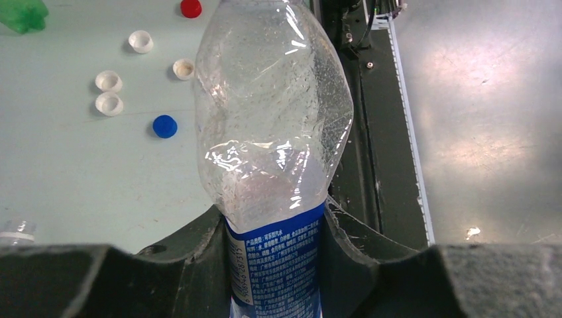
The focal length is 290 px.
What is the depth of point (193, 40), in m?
0.44
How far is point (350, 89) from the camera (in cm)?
42.3
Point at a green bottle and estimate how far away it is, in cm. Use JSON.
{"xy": [24, 13], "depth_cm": 39.6}
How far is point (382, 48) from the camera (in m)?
0.45
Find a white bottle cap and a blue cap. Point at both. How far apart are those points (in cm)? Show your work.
White bottle cap: pixel (141, 43), depth ≈ 42.3 cm
Blue cap: pixel (164, 125), depth ≈ 38.4 cm
Difference across the image ≈ 13.8 cm
Depth difference = 42.3 - 38.4 = 3.9 cm
Total distance = √(difference across the image² + depth difference²) = √(13.8² + 3.9²) = 14.3 cm
